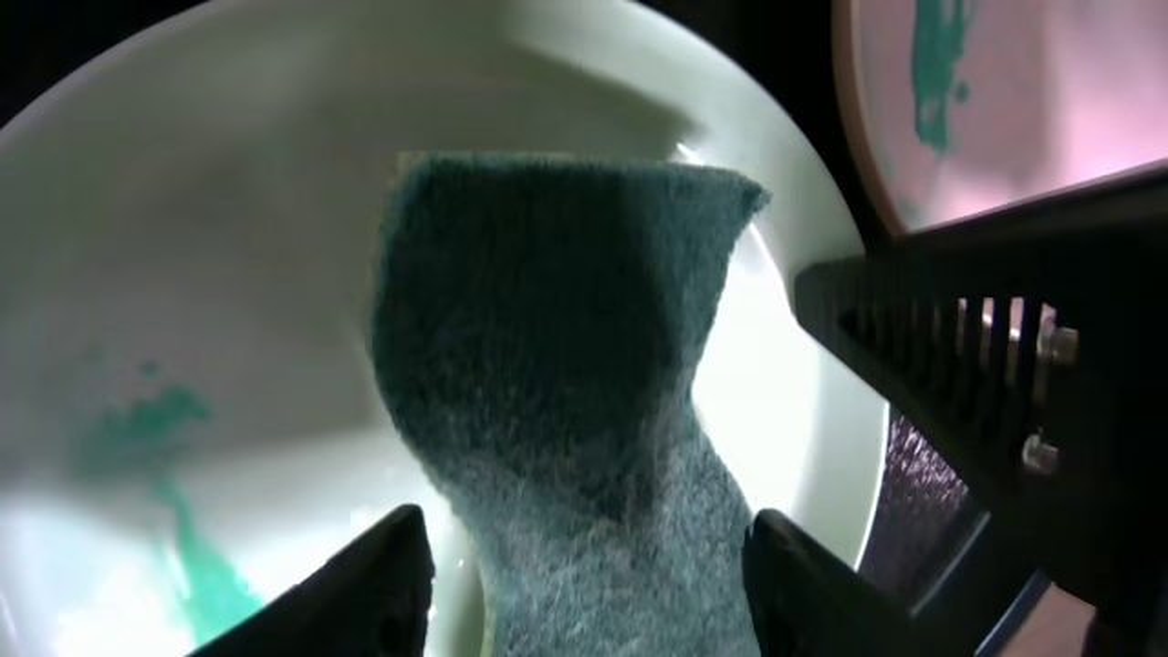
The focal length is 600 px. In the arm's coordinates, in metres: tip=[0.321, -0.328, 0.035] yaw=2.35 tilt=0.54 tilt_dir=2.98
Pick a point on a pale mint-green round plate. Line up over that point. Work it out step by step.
Pale mint-green round plate: pixel (201, 238)
Spot straight below the gripper: (578, 534)
Gap right in the image ≈ -0.053 m
Gap up in the image ≈ 0.048 m
Image right, in the arm's axes = (cos(yaw), sin(yaw)) = (cos(2.35), sin(2.35)) = (-0.703, 0.711)
Image up, in the arm's axes = (-sin(yaw), cos(yaw)) = (-0.711, -0.703)
Move = gap right × image right + gap up × image up = -0.053 × (-0.703, 0.711) + 0.048 × (-0.711, -0.703) = (0.003, -0.071) m
Target = tip + move = (0.321, -0.328) + (0.003, -0.071) = (0.324, -0.399) m
Distance to move = √(0.003² + (-0.071)²) = 0.071 m
Lined up before the move (within 0.02 m)? 0.071 ≥ 0.02, so no
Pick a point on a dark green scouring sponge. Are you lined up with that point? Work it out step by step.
Dark green scouring sponge: pixel (546, 347)
Spot straight below the gripper: (578, 534)
Gap right in the image ≈ -0.005 m
Gap up in the image ≈ 0.032 m
Image right, in the arm's axes = (cos(yaw), sin(yaw)) = (cos(2.35), sin(2.35)) = (-0.703, 0.711)
Image up, in the arm's axes = (-sin(yaw), cos(yaw)) = (-0.711, -0.703)
Move = gap right × image right + gap up × image up = -0.005 × (-0.703, 0.711) + 0.032 × (-0.711, -0.703) = (-0.019, -0.026) m
Target = tip + move = (0.321, -0.328) + (-0.019, -0.026) = (0.302, -0.354) m
Distance to move = √((-0.019)² + (-0.026)²) = 0.032 m
Lined up (within 0.02 m)? 0.032 ≥ 0.02, so no
